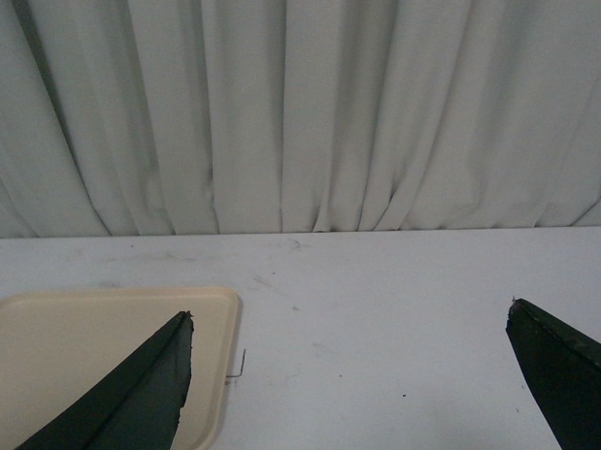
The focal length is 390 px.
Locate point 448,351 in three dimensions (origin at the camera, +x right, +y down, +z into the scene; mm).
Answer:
(162, 139, 421)

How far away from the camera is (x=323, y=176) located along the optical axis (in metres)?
0.56

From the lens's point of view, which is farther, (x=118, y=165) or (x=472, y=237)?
(x=472, y=237)

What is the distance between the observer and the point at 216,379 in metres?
0.39

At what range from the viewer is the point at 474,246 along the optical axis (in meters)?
0.60

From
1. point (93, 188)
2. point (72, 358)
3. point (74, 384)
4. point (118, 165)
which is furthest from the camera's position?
point (93, 188)

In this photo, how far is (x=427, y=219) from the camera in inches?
24.71

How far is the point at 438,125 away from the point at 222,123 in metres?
0.29

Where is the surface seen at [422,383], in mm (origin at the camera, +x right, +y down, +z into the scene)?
(124, 160, 387)

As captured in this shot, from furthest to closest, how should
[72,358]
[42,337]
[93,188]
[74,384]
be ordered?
1. [93,188]
2. [42,337]
3. [72,358]
4. [74,384]

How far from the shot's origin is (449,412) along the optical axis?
358mm

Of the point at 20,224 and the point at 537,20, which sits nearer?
the point at 537,20

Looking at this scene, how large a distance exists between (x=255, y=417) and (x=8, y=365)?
27.7 centimetres

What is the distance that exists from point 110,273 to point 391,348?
39.8cm

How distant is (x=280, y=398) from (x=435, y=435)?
0.14 metres

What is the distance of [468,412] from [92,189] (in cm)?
56.5

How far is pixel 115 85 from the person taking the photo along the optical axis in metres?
0.48

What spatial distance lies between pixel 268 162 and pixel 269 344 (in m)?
0.25

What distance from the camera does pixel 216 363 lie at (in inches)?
16.07

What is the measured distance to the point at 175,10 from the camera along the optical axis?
44.0 centimetres

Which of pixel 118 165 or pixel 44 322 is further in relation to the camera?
pixel 118 165

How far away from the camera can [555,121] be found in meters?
0.52

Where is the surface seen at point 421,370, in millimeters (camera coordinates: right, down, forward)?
(126, 152, 400)
